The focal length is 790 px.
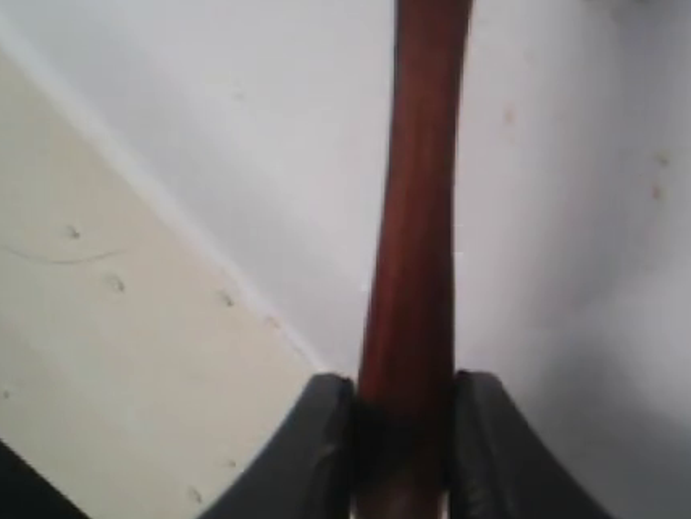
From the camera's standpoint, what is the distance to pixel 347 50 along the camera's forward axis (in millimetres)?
127

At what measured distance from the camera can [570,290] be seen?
0.13m

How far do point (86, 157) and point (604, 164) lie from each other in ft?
0.33

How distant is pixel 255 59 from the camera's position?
135 millimetres

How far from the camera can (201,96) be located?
143mm

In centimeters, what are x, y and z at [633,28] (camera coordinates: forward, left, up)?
(10.8, -4.0, 3.2)

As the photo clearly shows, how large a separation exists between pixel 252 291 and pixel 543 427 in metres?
0.06

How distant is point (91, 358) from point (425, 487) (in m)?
0.11

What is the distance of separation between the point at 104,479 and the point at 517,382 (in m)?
0.12

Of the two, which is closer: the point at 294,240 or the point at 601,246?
the point at 601,246

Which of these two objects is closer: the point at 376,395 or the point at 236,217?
the point at 376,395

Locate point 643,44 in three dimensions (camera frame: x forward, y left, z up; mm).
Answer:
(108, -42, 30)

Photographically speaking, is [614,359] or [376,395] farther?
[614,359]

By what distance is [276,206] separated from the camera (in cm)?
14.8

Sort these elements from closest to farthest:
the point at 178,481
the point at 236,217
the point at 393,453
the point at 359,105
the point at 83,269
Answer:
the point at 393,453 < the point at 359,105 < the point at 236,217 < the point at 83,269 < the point at 178,481

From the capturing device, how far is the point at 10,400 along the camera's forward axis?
21.5 centimetres

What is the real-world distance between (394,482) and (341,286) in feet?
0.16

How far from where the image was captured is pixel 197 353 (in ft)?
0.58

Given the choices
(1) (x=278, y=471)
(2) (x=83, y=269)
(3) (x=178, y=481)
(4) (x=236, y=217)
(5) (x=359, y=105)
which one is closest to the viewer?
(1) (x=278, y=471)

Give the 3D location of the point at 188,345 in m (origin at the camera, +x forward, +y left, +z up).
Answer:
(0.177, 0.034, -0.018)

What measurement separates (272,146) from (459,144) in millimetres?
35

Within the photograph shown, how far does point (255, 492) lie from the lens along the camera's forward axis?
85mm

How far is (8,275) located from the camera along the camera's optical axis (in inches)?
7.45
